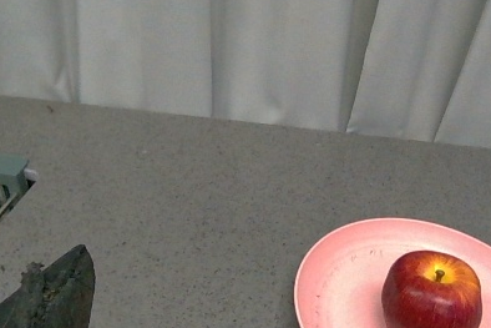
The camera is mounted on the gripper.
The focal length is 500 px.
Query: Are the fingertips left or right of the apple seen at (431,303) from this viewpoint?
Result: Left
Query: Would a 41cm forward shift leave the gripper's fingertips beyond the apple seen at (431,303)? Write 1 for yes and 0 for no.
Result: 1
